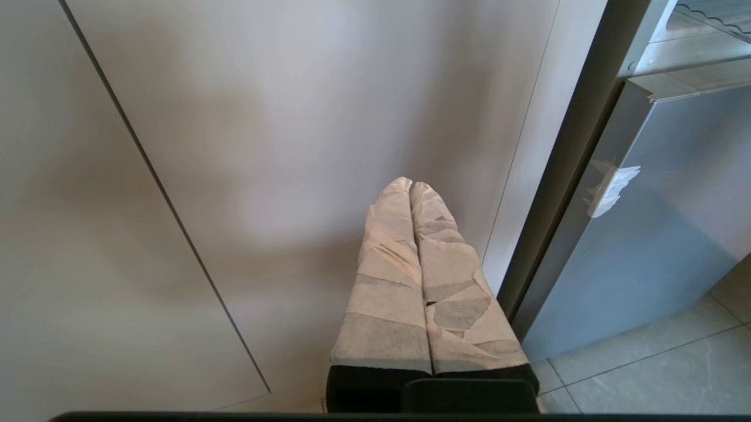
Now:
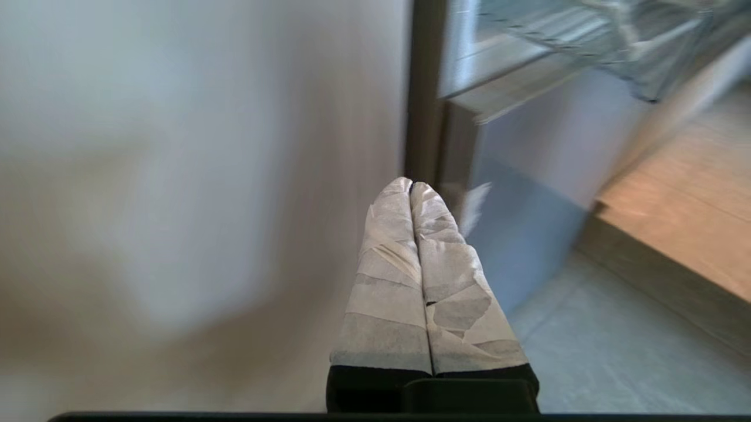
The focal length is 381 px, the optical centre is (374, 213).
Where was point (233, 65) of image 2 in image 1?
[351, 27]
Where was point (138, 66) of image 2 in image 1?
[287, 24]
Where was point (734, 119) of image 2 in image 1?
out of view
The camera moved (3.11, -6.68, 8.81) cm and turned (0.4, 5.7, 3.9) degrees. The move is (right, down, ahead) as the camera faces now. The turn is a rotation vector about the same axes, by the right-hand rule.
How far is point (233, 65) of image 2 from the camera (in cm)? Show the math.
Same point in image 1: (351, 27)
Lens distortion: small
Without the rotation = (351, 27) rotated by (-0.4, -5.7, -3.9) degrees = (300, 31)
Disparity in x = 300 - 233 = 67 px
Pixels from centre = 300 - 374 = -74 px
Depth = (focal length * move right - pixels from centre * move ahead) / disparity = (381 * 3.11 - (-74) * 8.81) / 67 = (1184.91 - (-651.94)) / 67 = 1836.85 / 67 = 27.4 cm
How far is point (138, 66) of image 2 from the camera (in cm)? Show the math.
Same point in image 1: (287, 24)
Lens distortion: small
Without the rotation = (287, 24) rotated by (-0.4, -5.7, -3.9) degrees = (233, 30)
Disparity in x = 233 - 138 = 95 px
Pixels from centre = 233 - 374 = -141 px
Depth = (focal length * move right - pixels from centre * move ahead) / disparity = (381 * 3.11 - (-141) * 8.81) / 95 = (1184.91 - (-1242.21)) / 95 = 2427.12 / 95 = 25.5 cm
